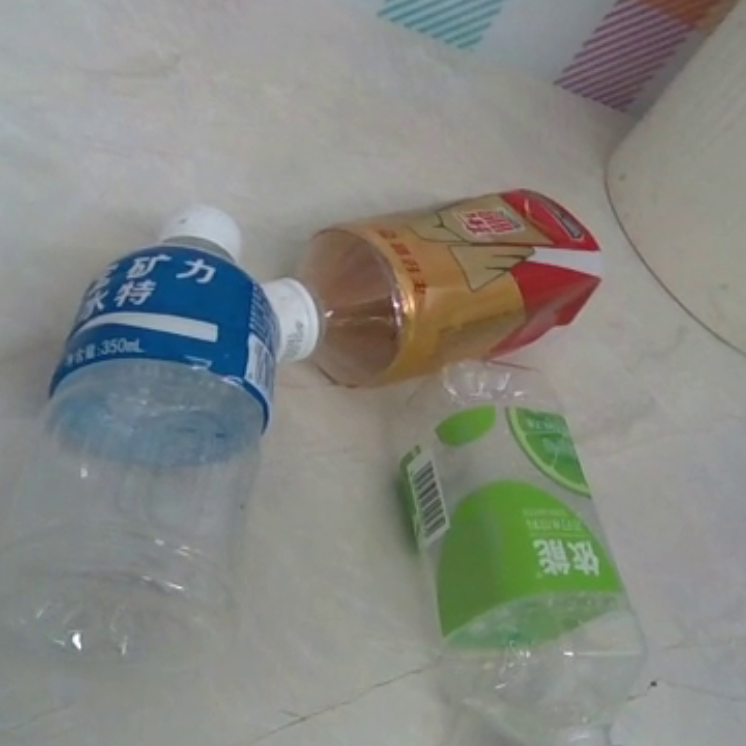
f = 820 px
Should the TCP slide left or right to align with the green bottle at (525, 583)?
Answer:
Right
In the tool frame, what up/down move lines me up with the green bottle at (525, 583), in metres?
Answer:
0.095 metres down
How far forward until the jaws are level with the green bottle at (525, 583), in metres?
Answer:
0.140 metres
